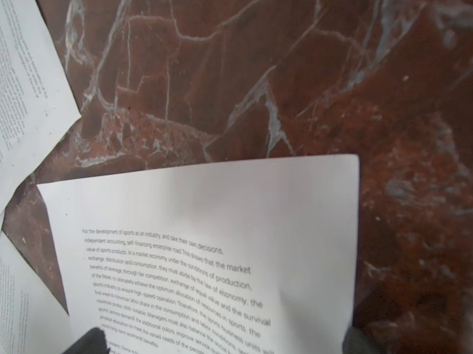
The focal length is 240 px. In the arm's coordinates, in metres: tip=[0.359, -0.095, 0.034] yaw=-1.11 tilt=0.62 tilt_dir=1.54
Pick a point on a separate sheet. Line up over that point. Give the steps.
Separate sheet: at (206, 257)
Going straight down, the gripper lands at: (248, 303)
Gap right in the picture ~ -0.025 m
Gap up in the picture ~ 0.018 m
Picture right, in the arm's axes = (cos(yaw), sin(yaw)) = (cos(-1.11), sin(-1.11)) = (0.445, -0.896)
Picture up, in the arm's axes = (-sin(yaw), cos(yaw)) = (0.896, 0.445)
Move = gap right * picture right + gap up * picture up = -0.025 * (0.445, -0.896) + 0.018 * (0.896, 0.445) = (0.005, 0.030) m
New position = tip + move = (0.359, -0.095) + (0.005, 0.030) = (0.364, -0.065) m
Distance to move = sqrt(0.005**2 + 0.030**2) = 0.030 m
Lined up already (within 0.02 m)? 0.030 >= 0.02, so no
